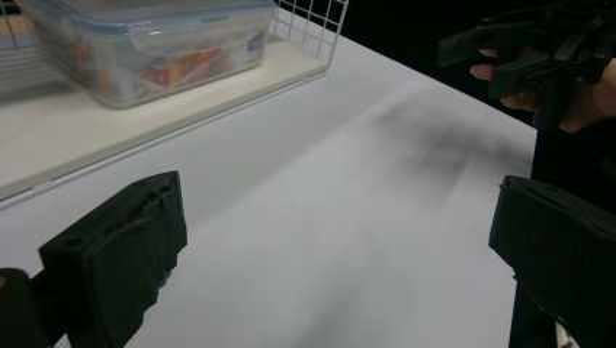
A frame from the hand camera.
Along the viewing direction, how far away is point column 353, row 292? In inches, please. 7.5
How far is point column 34, row 244 from where the picture was taken? In inches, please. 6.6
How far off is point column 369, row 257 from point column 423, row 161? In inches, please. 5.8
